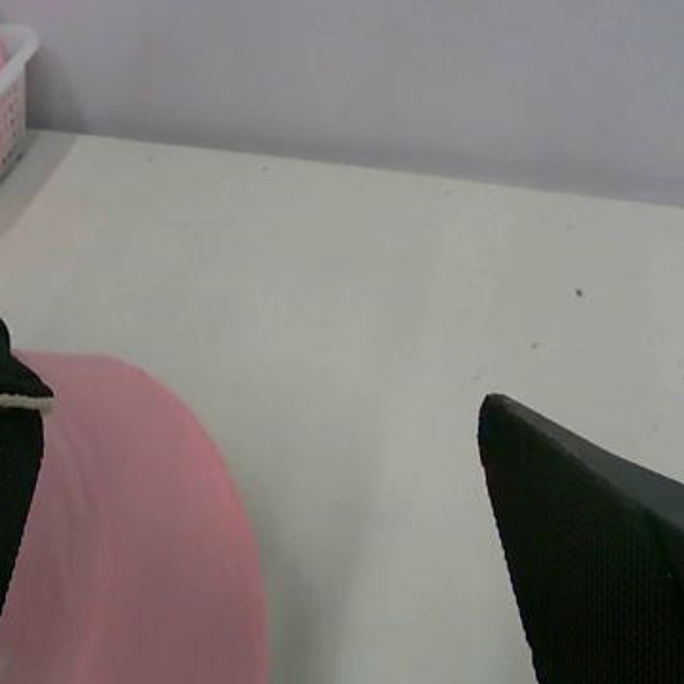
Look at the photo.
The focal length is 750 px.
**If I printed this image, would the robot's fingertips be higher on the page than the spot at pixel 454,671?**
yes

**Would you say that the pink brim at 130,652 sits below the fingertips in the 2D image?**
yes

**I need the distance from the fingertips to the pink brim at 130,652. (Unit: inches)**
10.8

